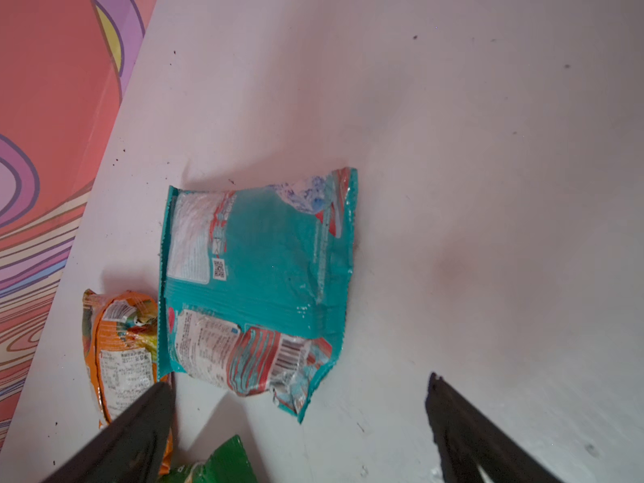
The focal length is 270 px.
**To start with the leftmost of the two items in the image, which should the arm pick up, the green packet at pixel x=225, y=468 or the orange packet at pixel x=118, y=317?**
the orange packet

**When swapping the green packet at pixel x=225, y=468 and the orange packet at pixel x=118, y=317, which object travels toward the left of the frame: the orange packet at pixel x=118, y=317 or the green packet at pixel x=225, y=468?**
the green packet

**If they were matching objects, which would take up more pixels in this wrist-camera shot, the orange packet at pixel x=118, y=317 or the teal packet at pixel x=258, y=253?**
the teal packet

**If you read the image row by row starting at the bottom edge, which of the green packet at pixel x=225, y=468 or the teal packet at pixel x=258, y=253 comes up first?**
the green packet

